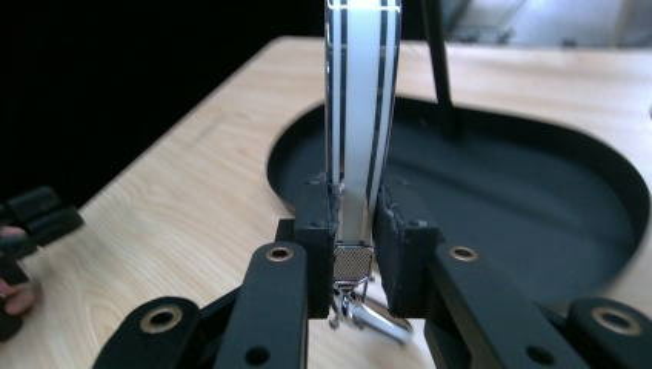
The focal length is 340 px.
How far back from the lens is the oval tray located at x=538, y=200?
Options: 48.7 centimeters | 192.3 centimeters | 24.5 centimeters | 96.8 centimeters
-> 24.5 centimeters
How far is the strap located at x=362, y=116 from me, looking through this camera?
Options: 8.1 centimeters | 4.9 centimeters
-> 8.1 centimeters
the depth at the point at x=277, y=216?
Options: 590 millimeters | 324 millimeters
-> 324 millimeters
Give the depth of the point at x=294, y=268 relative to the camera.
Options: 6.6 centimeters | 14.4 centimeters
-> 6.6 centimeters
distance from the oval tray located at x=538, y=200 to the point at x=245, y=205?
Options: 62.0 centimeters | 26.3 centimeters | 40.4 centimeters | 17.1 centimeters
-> 26.3 centimeters
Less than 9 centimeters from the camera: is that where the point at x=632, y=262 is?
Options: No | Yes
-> No
